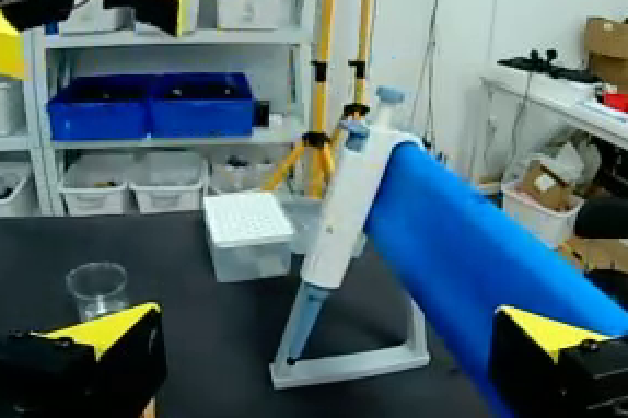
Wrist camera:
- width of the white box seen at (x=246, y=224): 11 cm
